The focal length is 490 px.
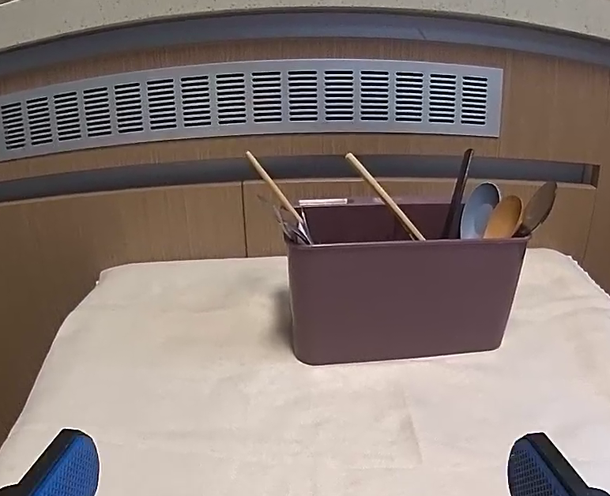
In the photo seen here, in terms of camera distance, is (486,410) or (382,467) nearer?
(382,467)

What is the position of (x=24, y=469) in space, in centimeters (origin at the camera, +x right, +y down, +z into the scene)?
(-18.8, 14.4, 25.9)

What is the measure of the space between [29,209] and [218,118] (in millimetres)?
259

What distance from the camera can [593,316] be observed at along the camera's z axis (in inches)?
15.71

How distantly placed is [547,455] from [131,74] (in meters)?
0.505

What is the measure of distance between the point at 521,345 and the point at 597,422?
105mm

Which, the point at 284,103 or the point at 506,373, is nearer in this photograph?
the point at 506,373

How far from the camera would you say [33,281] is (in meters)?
0.558

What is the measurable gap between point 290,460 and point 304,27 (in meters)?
0.401

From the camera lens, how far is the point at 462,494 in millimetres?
248

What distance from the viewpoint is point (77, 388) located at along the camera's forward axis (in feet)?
1.118

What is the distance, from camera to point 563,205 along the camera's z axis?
544 millimetres

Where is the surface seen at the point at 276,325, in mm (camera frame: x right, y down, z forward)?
(-25, 68, 420)

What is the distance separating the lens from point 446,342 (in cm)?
37.0

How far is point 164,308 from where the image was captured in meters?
0.449

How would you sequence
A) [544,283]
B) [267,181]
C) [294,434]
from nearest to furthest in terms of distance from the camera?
[294,434] < [267,181] < [544,283]

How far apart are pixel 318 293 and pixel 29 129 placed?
0.394m

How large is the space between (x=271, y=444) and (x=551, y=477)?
23.5cm

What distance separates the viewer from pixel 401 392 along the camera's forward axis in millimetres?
337

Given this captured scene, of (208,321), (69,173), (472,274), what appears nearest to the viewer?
(472,274)

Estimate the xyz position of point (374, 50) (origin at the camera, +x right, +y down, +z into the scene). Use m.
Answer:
(0.072, -0.206, 0.474)

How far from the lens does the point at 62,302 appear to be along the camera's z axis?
1.875 feet

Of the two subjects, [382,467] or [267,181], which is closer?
[382,467]
